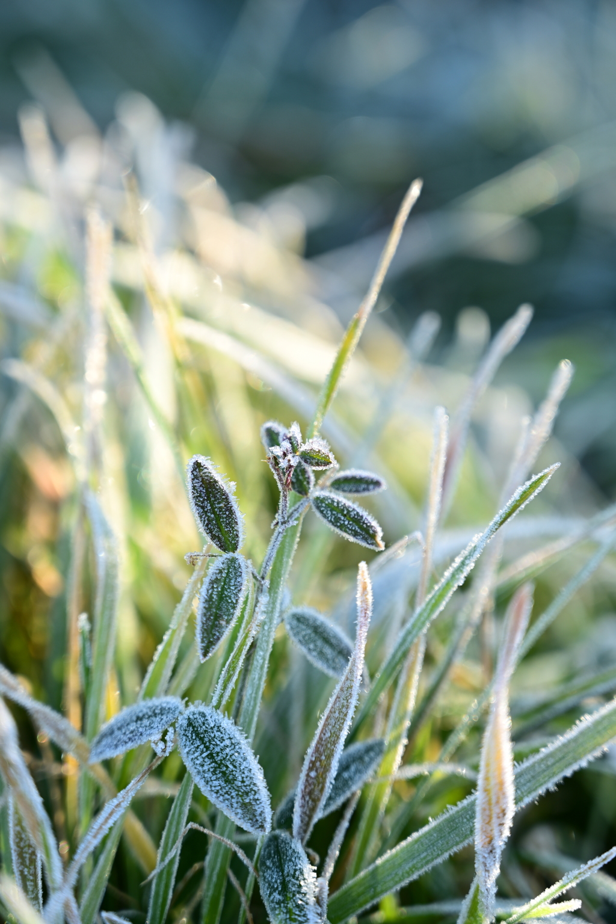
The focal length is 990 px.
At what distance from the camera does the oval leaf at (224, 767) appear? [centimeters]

It's about 13.4 centimeters away.

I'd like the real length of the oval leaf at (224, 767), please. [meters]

It comes to about 0.020 meters.

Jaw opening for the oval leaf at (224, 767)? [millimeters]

That'd be about 9 millimeters.

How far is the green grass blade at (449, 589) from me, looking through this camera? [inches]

It's 5.9 inches away.

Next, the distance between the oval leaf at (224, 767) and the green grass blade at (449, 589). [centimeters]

I'd say 4.3 centimeters.

